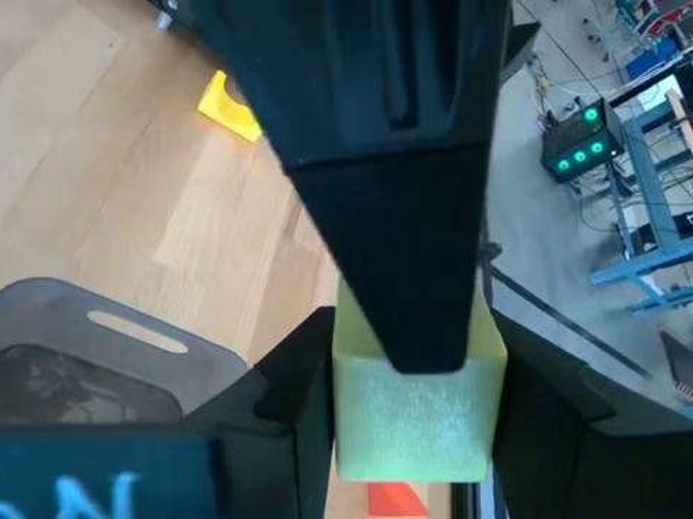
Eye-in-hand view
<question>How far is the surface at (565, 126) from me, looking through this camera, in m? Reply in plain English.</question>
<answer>The surface at (565, 126) lies at roughly 3.608 m from the camera.</answer>
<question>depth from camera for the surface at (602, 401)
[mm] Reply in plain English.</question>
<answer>The surface at (602, 401) appears at a camera distance of 65 mm.</answer>
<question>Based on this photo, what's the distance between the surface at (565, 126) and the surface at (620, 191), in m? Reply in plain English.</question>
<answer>The real-world distance between the surface at (565, 126) and the surface at (620, 191) is approximately 0.653 m.</answer>
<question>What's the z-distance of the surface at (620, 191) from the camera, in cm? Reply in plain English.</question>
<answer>The surface at (620, 191) lies at roughly 341.6 cm from the camera.</answer>
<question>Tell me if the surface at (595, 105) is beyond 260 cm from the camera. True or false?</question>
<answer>True</answer>
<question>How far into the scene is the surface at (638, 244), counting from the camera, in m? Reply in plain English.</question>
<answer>Measured from the camera, the surface at (638, 244) is 3.187 m away.</answer>
